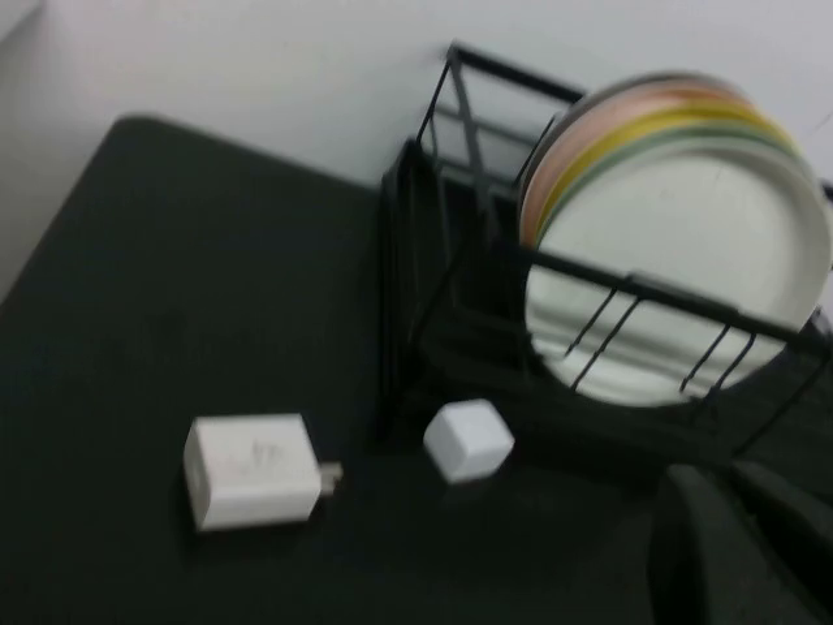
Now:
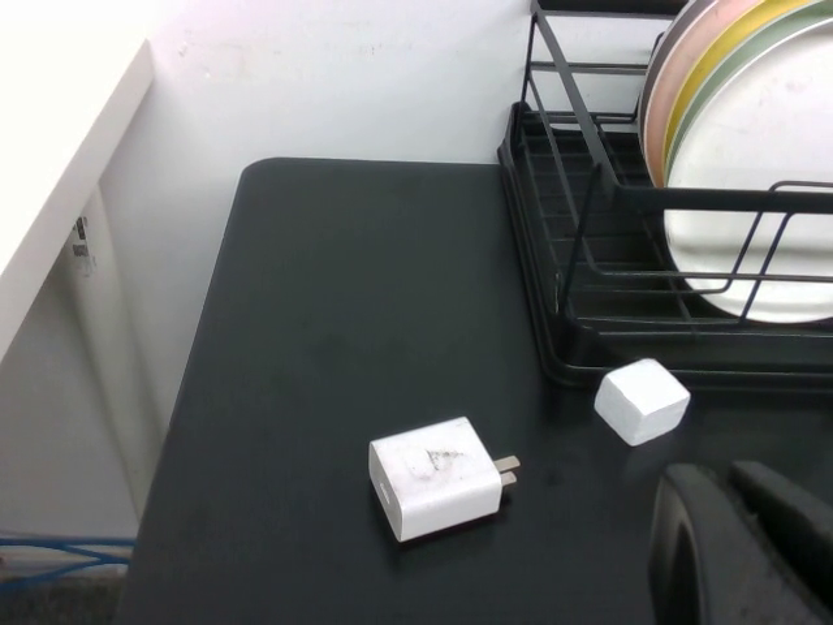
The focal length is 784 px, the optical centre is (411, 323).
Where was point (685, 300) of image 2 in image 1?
[527, 358]
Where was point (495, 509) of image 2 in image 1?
[306, 515]
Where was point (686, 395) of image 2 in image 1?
[510, 442]
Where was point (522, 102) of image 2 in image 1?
[417, 140]
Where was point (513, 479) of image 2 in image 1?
[331, 490]
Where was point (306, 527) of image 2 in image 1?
[100, 497]
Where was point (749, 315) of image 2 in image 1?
[579, 386]
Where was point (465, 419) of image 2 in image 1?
[299, 417]
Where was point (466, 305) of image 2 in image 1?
[322, 313]
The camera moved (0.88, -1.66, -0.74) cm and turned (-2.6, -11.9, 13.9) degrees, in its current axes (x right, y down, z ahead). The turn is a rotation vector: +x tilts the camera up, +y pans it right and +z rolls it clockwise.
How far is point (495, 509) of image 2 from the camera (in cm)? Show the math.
Same point in image 1: (306, 515)
Lens distortion: small
With the camera's turn undone = (306, 515) rotated by (2.6, 11.9, -13.9) degrees = (513, 478)
Parallax in y = 478 - 509 = -31 px
Pixels from centre = 478 - 323 = 155 px
Depth = (focal length × move down - pixels from centre × move ahead) / parallax = (784 × (-1.66) - 155 × (-0.74)) / (-31) = (-1301.44 - (-114.7)) / (-31) = -1186.74 / (-31) = 38.3 cm
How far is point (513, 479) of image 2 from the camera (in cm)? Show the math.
Same point in image 1: (331, 490)
Lens distortion: small
With the camera's turn undone = (331, 490) rotated by (2.6, 11.9, -13.9) degrees = (531, 449)
Parallax in y = 449 - 479 = -30 px
Pixels from centre = 449 - 323 = 126 px
Depth = (focal length × move down - pixels from centre × move ahead) / parallax = (784 × (-1.66) - 126 × (-0.74)) / (-30) = (-1301.44 - (-93.24)) / (-30) = -1208.2 / (-30) = 40.3 cm
